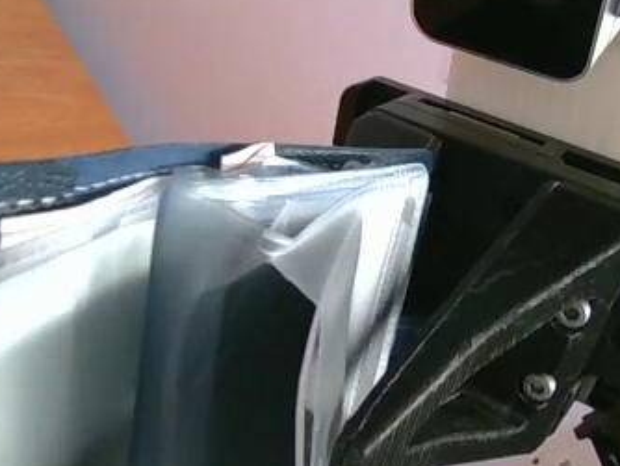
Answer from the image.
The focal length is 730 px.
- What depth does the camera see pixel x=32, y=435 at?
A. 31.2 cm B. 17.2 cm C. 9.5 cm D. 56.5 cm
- C
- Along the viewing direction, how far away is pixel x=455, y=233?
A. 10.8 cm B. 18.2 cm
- B
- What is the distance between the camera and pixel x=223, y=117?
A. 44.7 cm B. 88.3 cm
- B
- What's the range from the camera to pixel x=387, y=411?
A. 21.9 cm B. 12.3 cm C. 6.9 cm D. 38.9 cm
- B
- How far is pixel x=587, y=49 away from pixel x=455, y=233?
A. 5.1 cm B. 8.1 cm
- A
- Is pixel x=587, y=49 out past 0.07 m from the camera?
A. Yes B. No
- A
